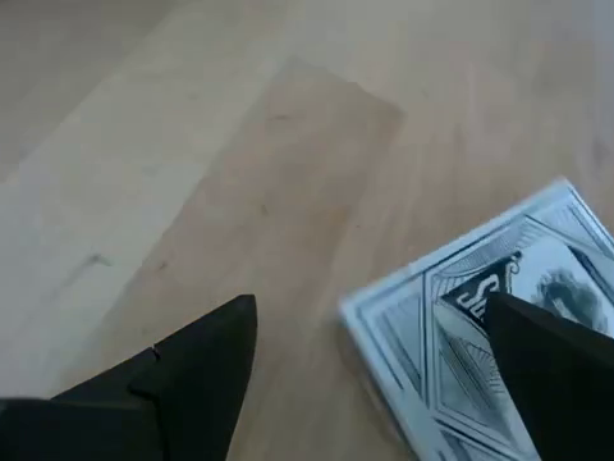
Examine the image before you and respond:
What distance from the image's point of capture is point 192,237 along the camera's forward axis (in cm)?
12.1

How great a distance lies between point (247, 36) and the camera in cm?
15.3

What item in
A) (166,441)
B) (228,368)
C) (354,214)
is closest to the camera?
(166,441)

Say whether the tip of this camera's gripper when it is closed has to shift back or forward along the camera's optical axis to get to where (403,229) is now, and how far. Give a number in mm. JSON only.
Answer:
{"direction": "forward", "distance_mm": 24}

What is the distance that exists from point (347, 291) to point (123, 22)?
120 mm

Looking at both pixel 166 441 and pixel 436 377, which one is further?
pixel 436 377

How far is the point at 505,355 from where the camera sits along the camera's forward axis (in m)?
0.093

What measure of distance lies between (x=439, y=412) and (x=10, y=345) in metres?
0.110

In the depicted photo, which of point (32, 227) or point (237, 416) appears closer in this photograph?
point (237, 416)

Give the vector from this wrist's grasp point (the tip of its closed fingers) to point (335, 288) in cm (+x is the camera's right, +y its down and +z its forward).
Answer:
(-0.8, -0.3, 1.3)

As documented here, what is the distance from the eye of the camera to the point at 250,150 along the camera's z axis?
0.442 feet

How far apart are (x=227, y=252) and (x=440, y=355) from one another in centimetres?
6.7

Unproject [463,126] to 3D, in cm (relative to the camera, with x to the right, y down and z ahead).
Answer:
(5.9, -3.9, 15.3)

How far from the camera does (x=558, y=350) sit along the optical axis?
7.4cm

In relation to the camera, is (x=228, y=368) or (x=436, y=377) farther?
(x=436, y=377)

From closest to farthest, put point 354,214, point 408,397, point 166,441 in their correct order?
1. point 166,441
2. point 408,397
3. point 354,214

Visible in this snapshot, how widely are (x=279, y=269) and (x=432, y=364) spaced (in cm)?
5.1

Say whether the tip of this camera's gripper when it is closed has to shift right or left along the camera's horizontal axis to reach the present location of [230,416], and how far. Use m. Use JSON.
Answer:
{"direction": "left", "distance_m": 0.032}

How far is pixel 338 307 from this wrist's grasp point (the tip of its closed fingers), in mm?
13

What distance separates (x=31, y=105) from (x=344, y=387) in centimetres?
12.4

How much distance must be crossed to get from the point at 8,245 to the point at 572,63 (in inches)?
8.68

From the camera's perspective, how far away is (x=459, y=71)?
16.3 centimetres

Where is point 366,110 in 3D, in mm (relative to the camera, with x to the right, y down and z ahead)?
(22, -43, 148)

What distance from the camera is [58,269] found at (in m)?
0.112

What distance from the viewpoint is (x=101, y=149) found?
127 mm

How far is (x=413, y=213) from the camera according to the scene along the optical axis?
135mm

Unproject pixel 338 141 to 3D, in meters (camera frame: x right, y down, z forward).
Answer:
(0.011, -0.030, 0.141)
